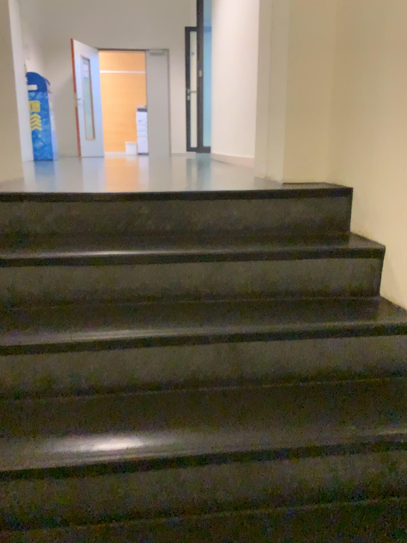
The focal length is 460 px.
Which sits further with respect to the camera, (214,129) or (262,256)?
(214,129)

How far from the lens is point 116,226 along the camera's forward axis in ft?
5.40

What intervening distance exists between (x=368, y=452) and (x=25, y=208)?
4.35ft

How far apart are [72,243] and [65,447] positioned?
0.79 metres

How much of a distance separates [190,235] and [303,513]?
0.95 meters

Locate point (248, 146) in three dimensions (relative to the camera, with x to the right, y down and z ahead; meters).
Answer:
(0.39, -1.03, 3.94)

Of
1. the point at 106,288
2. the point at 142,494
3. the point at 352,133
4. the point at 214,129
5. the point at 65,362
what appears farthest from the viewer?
the point at 214,129

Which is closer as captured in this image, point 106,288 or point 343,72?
point 106,288

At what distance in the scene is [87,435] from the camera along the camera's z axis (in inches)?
41.7

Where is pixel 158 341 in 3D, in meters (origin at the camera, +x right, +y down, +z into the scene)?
(-0.12, 0.20, 1.22)

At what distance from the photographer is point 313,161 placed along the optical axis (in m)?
1.93

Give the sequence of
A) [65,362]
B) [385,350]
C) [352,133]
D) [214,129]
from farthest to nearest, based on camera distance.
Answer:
[214,129], [352,133], [385,350], [65,362]

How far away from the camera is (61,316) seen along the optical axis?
1.37 m

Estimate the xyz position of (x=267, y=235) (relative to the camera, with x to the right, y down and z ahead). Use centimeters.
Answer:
(24, -11, 170)

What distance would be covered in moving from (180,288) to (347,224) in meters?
0.72

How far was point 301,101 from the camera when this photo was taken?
6.36 ft

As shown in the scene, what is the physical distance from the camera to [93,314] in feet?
4.61

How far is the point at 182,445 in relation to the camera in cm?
103

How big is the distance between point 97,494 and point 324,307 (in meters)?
0.87

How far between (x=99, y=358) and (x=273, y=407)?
0.48 meters

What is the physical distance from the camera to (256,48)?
3426mm

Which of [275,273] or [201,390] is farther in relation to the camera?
[275,273]

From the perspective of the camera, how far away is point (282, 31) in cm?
193
